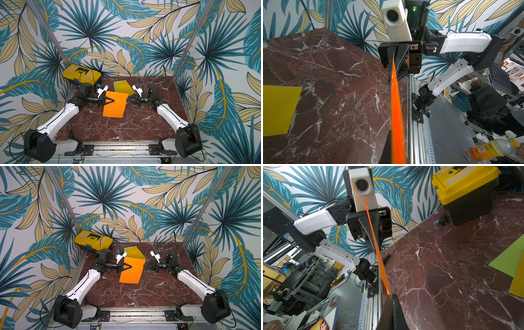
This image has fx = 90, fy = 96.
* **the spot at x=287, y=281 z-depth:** 1.720 m
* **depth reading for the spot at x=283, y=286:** 1.648 m
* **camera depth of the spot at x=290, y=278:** 1.783 m
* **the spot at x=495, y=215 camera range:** 0.366 m
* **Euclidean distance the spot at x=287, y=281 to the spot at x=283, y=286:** 0.091 m
